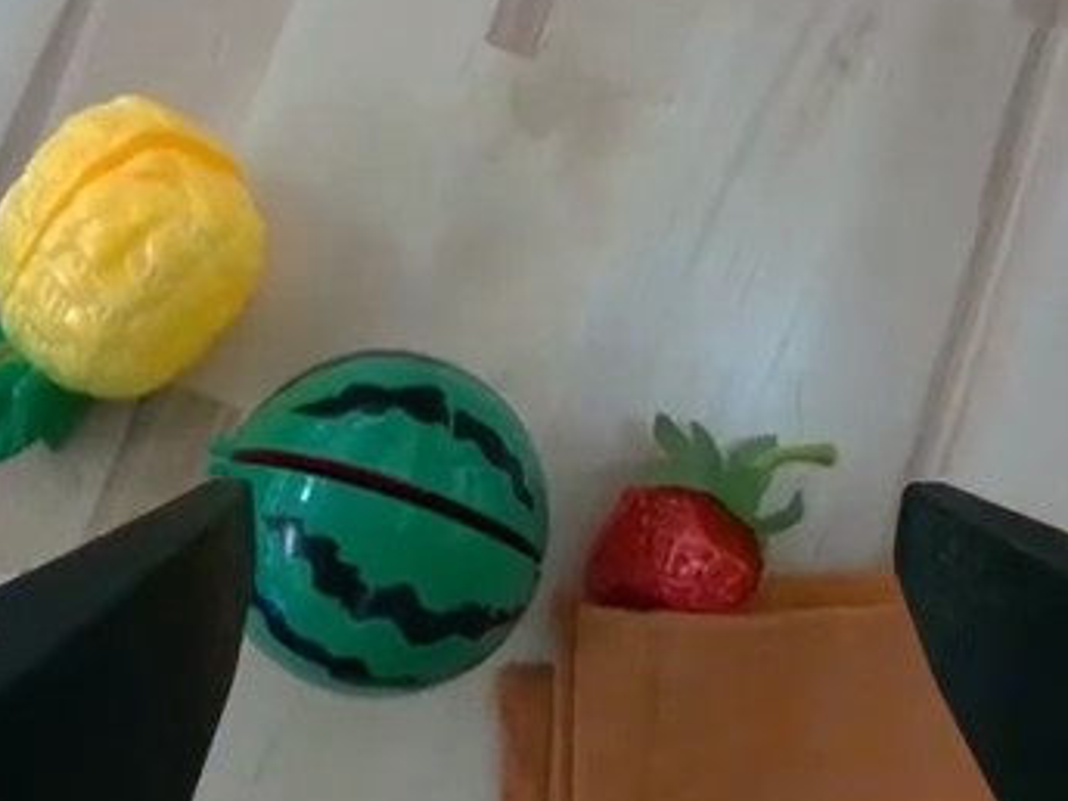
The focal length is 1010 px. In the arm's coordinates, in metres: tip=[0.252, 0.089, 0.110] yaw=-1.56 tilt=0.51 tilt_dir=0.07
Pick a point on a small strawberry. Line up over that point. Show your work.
Small strawberry: pixel (684, 541)
Spot straight below the gripper: (555, 516)
Offset right in the picture ≈ 0.023 m
Offset up in the picture ≈ -0.004 m
Picture right, in the arm's axes = (cos(yaw), sin(yaw)) = (cos(-1.56), sin(-1.56)) = (0.011, -1.000)
Picture up, in the arm's axes = (-sin(yaw), cos(yaw)) = (1.000, 0.011)
Move = offset right · picture right + offset up · picture up = 0.023 · (0.011, -1.000) + (-0.004) · (1.000, 0.011) = (-0.004, -0.023) m
Goal = tip + move = (0.252, 0.089) + (-0.004, -0.023) = (0.248, 0.066) m
Distance to move = √((-0.004)² + (-0.023)²) = 0.023 m
Lined up already (within 0.02 m)? 0.023 ≥ 0.02, so no
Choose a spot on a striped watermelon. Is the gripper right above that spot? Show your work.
Striped watermelon: pixel (389, 520)
Spot straight below the gripper: (555, 516)
Offset right in the picture ≈ -0.029 m
Offset up in the picture ≈ 0.000 m
Picture right, in the arm's axes = (cos(yaw), sin(yaw)) = (cos(-1.56), sin(-1.56)) = (0.011, -1.000)
Picture up, in the arm's axes = (-sin(yaw), cos(yaw)) = (1.000, 0.011)
Move = offset right · picture right + offset up · picture up = -0.029 · (0.011, -1.000) + 0.000 · (1.000, 0.011) = (0.000, 0.029) m
Goal = tip + move = (0.252, 0.089) + (0.000, 0.029) = (0.252, 0.118) m
Distance to move = √(0.000² + 0.029²) = 0.029 m
Lined up (within 0.02 m)? 0.029 ≥ 0.02, so no
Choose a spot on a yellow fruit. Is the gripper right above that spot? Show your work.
Yellow fruit: pixel (125, 246)
Spot straight below the gripper: (555, 516)
Offset right in the picture ≈ -0.078 m
Offset up in the picture ≈ 0.049 m
Picture right, in the arm's axes = (cos(yaw), sin(yaw)) = (cos(-1.56), sin(-1.56)) = (0.011, -1.000)
Picture up, in the arm's axes = (-sin(yaw), cos(yaw)) = (1.000, 0.011)
Move = offset right · picture right + offset up · picture up = -0.078 · (0.011, -1.000) + 0.049 · (1.000, 0.011) = (0.048, 0.079) m
Goal = tip + move = (0.252, 0.089) + (0.048, 0.079) = (0.300, 0.168) m
Distance to move = √(0.048² + 0.079²) = 0.092 m
Lined up (within 0.02 m)? 0.092 ≥ 0.02, so no
